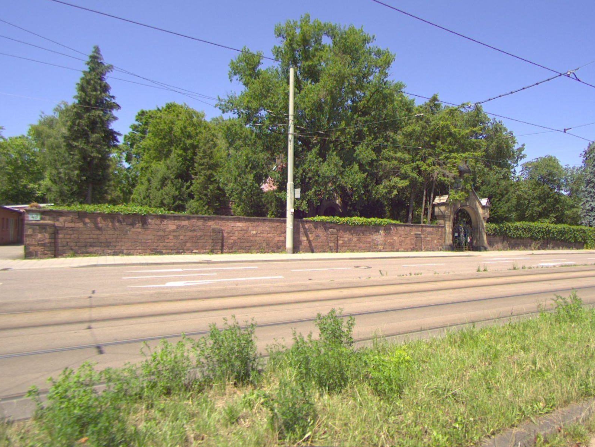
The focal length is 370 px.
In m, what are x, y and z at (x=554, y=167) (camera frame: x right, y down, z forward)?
(34.58, -7.19, 47.71)

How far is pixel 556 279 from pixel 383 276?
5733 millimetres

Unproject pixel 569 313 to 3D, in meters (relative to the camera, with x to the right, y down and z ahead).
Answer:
(4.22, 1.34, 5.46)

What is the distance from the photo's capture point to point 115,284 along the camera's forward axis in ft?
34.2

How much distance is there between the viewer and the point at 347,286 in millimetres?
10076

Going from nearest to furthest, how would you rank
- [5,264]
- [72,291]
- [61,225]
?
[72,291] → [5,264] → [61,225]

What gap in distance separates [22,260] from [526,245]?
120 ft

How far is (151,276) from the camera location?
11.7 metres

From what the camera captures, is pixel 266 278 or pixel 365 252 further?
pixel 365 252

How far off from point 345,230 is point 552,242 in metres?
24.6

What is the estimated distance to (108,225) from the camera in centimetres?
1764

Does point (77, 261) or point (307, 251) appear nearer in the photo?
point (77, 261)

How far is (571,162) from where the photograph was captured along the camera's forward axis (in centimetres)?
5195

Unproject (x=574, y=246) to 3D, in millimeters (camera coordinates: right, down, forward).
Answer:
(27139, 2156, 34493)

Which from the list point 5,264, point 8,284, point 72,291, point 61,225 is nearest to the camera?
point 72,291

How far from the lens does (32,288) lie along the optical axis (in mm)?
9679

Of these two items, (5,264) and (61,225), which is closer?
(5,264)

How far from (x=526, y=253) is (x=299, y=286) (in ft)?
70.1

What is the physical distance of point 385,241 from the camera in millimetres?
25222

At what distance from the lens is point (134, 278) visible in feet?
37.2

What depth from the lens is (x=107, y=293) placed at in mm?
8641

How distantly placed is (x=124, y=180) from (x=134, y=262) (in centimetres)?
5300

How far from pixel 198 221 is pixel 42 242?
660 cm
